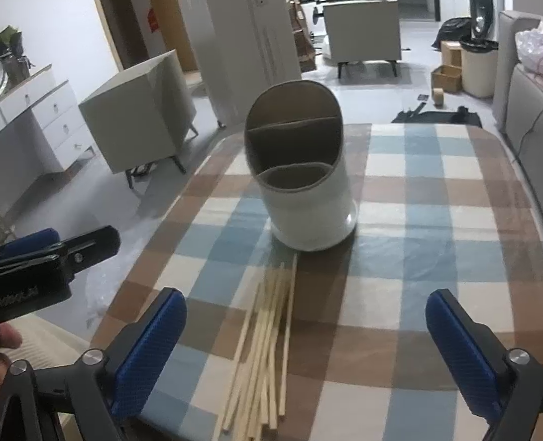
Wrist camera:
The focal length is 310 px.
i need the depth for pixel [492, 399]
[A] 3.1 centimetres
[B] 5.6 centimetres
B
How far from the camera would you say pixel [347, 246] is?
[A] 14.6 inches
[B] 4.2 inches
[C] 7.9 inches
A
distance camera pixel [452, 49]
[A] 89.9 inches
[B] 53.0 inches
B
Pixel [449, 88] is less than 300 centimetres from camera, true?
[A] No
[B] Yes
B
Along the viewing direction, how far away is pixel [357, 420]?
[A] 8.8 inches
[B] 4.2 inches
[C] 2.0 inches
A
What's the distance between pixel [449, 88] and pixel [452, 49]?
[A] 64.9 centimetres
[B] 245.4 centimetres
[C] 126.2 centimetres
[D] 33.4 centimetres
D
